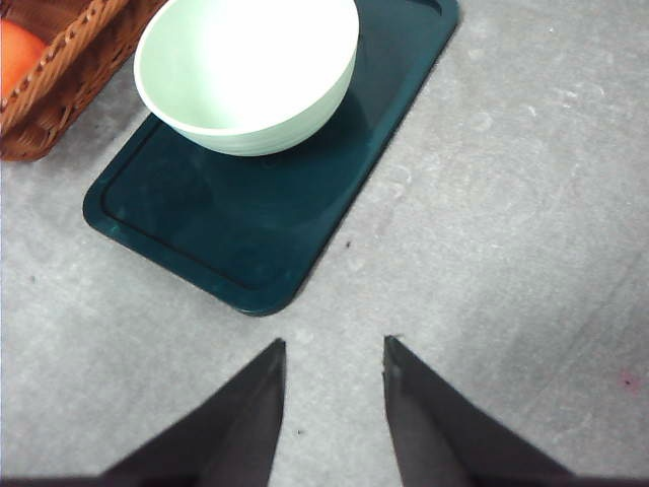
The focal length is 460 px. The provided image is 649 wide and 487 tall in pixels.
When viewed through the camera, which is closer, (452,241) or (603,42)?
(452,241)

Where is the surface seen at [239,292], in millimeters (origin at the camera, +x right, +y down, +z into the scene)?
(-54, 29, 262)

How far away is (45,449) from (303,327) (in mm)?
156

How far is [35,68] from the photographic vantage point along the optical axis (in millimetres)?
275

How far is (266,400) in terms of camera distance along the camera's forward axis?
9.6cm

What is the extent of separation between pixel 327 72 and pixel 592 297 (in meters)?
0.205

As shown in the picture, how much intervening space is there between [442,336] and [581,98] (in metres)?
0.176

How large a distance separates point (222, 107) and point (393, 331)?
18.7cm

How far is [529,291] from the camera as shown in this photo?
0.248m

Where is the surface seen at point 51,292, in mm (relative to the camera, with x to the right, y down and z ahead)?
(-178, 32, 290)

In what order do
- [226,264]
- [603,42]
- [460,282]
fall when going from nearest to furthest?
[460,282]
[226,264]
[603,42]

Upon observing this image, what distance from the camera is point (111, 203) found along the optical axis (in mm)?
306

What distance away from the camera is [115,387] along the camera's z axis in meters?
0.260

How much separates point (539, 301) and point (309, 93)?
7.62 inches

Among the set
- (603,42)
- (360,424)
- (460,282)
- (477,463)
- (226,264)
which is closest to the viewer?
(477,463)

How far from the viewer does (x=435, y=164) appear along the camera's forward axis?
287 mm

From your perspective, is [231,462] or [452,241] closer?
[231,462]

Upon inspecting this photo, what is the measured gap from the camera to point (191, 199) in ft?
0.982

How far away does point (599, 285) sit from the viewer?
0.799 feet

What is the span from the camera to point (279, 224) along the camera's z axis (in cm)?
28.2

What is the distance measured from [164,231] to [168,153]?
0.060 m

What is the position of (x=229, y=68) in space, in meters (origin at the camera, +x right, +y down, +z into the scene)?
(-0.072, -0.120, 0.318)
